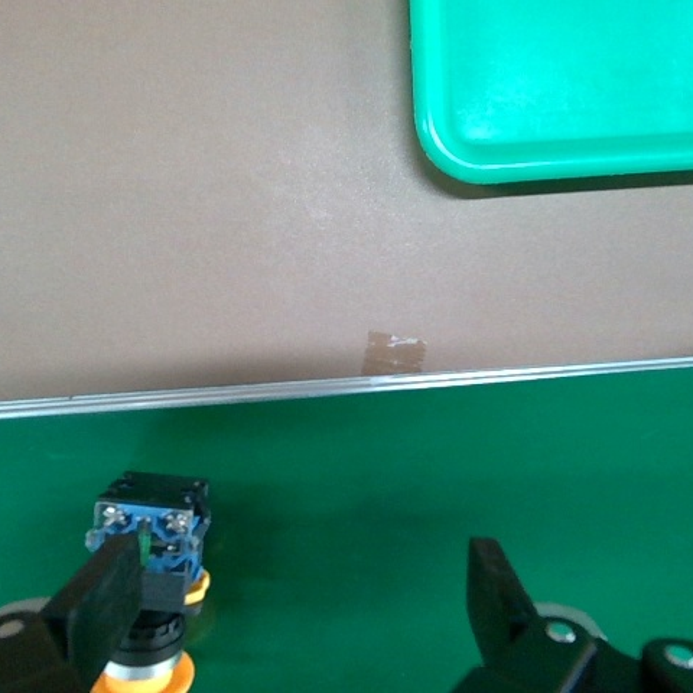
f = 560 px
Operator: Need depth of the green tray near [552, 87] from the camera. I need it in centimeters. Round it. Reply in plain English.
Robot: About 26 cm from the camera.
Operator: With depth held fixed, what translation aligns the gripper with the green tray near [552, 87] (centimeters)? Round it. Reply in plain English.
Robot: Just 11 cm to the right and 17 cm up.
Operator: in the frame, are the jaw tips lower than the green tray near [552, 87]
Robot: Yes.
